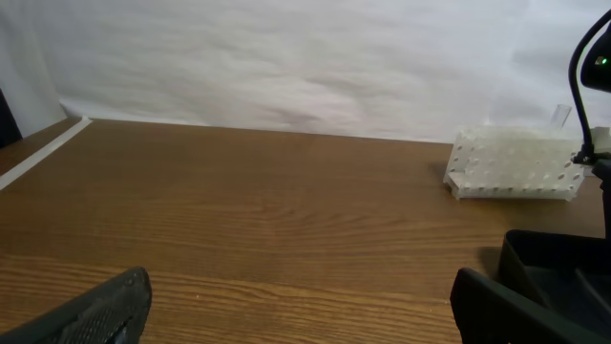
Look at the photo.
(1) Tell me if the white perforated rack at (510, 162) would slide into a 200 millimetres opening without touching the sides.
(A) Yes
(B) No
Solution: (A)
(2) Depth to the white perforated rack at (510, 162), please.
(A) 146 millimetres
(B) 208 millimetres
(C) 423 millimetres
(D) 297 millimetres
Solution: (C)
